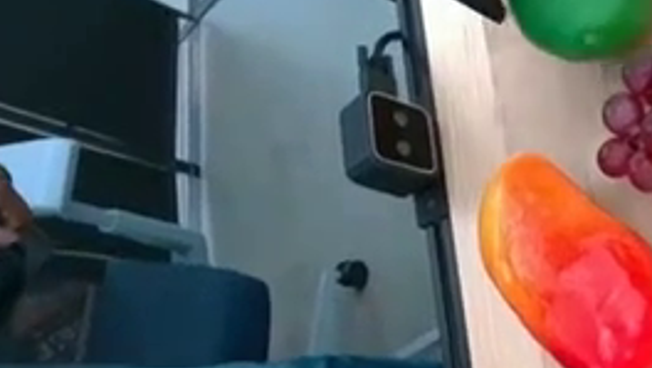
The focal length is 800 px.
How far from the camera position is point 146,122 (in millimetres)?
2454

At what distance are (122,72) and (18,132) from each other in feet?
1.237

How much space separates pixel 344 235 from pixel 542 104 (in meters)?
1.455

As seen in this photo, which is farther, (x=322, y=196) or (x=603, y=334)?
(x=322, y=196)

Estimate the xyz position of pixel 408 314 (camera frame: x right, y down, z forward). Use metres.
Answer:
(0.170, 0.266, 1.615)

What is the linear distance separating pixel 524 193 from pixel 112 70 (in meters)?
2.238

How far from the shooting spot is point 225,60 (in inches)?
97.50

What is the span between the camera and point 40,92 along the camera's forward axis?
7.489 ft

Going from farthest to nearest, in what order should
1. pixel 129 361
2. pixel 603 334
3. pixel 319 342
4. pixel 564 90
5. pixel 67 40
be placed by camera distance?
pixel 67 40 > pixel 319 342 > pixel 129 361 > pixel 564 90 > pixel 603 334

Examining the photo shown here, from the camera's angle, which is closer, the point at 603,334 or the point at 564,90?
the point at 603,334

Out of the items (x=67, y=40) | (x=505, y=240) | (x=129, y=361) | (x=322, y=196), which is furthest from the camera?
(x=67, y=40)

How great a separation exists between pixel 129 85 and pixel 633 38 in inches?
88.17

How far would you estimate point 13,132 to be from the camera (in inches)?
86.21

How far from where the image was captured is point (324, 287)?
1.786 metres

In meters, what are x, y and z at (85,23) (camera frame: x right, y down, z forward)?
(-0.637, -0.431, 2.462)

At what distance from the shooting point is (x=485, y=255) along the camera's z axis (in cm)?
34.8

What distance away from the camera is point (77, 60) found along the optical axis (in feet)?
7.851

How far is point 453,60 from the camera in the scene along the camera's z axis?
47.0cm

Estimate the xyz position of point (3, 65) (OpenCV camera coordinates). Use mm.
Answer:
(-775, -283, 2254)

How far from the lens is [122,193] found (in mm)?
2302

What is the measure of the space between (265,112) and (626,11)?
193.5 cm

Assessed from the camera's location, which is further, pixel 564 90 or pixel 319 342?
pixel 319 342

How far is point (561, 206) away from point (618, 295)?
4.9cm
